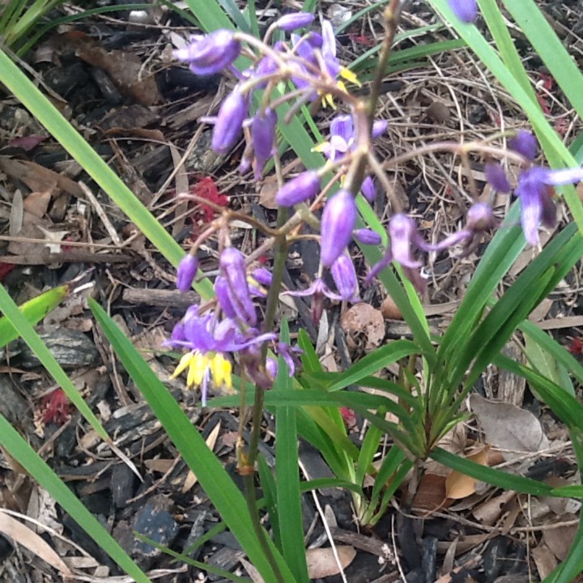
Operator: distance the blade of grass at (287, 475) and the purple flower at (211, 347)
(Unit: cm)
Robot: Approximately 7.6 cm.
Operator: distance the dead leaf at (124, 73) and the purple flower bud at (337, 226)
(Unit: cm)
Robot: Approximately 30.4 cm.
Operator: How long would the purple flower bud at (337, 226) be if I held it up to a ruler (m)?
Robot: Looks like 0.016 m.
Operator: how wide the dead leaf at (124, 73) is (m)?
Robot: Best guess: 0.018 m.
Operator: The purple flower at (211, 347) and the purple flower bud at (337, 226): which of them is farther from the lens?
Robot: That would be the purple flower.
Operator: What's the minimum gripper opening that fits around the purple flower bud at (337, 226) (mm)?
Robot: It's about 6 mm across.
